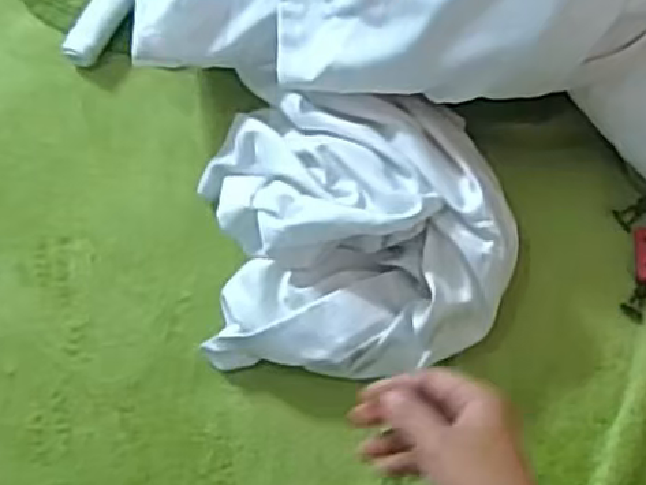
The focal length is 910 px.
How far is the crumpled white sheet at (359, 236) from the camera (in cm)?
78.9
